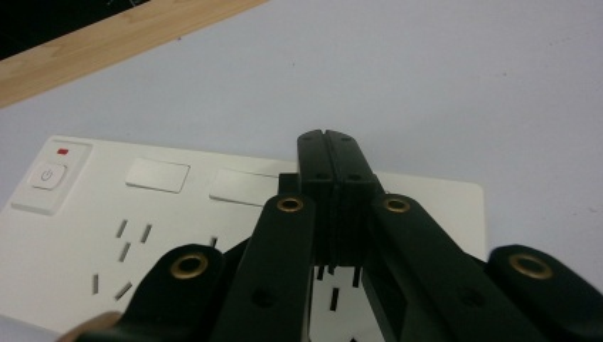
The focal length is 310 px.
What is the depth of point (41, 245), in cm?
13.8
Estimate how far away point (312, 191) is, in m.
0.086
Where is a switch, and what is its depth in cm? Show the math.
Location: (154, 174)
Edges: (155, 188), (159, 161)
Size in pixels = √((159 − 155)² + (188 − 161)²) = 27 px
Actual size ≈ 1.3 cm
Distance from the camera = focal length × actual size / size in pixels = 310 × 1.3 / 27 = 14.9 cm
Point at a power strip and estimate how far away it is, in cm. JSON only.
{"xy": [114, 203], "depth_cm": 14.1}
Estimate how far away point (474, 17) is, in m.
0.188
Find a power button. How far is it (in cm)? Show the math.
Location: (47, 175)
Edges: (41, 187), (52, 164)
Size in pixels = √((52 − 41)² + (187 − 164)²) = 25 px
Actual size ≈ 1.2 cm
Distance from the camera = focal length × actual size / size in pixels = 310 × 1.2 / 25 = 14.9 cm
